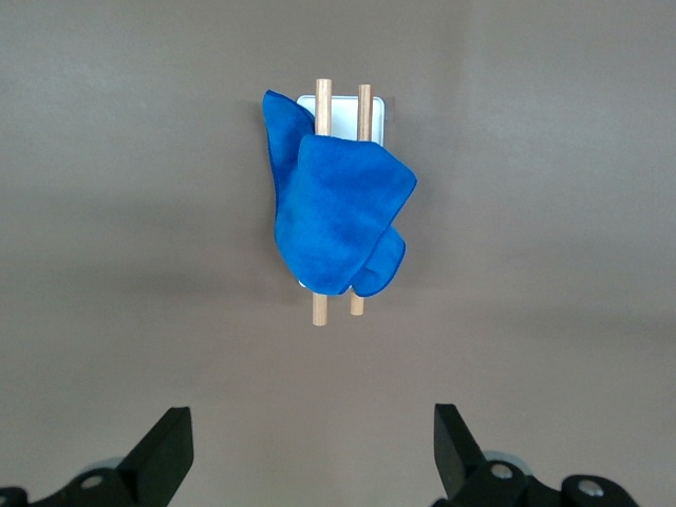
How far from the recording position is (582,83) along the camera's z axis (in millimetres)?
495

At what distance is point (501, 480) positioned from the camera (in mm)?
100

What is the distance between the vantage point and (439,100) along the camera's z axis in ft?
1.63

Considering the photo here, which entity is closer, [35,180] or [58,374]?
[35,180]

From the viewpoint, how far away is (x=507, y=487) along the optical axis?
97 mm

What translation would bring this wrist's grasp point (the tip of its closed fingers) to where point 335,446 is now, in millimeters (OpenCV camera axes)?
(2, 218, 442)

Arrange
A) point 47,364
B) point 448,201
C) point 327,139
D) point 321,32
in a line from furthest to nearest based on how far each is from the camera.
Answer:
point 47,364, point 448,201, point 321,32, point 327,139

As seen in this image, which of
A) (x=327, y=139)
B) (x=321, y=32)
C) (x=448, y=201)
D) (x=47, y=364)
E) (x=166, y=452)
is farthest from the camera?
(x=47, y=364)

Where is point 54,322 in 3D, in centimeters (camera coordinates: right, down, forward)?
(-38.9, 8.8, 54.9)

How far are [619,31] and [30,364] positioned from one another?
872 mm

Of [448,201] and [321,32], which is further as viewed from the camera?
[448,201]

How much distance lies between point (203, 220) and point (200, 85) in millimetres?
163

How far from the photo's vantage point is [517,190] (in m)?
0.52

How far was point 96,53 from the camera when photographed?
474mm

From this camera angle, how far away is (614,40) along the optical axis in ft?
1.59

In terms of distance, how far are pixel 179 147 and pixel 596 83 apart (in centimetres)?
51.7

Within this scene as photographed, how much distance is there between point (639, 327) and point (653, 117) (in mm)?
284

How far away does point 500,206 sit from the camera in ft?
1.73

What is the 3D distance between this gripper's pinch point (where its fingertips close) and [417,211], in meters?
0.40

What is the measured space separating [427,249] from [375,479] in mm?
364

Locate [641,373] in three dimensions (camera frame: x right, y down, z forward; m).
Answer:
(0.437, 0.168, 0.590)

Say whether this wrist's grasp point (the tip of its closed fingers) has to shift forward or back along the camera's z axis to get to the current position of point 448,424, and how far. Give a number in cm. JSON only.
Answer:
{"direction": "back", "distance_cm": 3.0}

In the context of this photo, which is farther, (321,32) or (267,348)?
(267,348)

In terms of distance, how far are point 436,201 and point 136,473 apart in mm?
468

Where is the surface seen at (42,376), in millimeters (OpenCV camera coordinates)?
(-417, 166, 567)

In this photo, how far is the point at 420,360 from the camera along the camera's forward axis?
0.58 metres

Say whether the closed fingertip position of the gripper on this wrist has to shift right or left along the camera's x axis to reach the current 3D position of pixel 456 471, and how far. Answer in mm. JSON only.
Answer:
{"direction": "right", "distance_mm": 44}
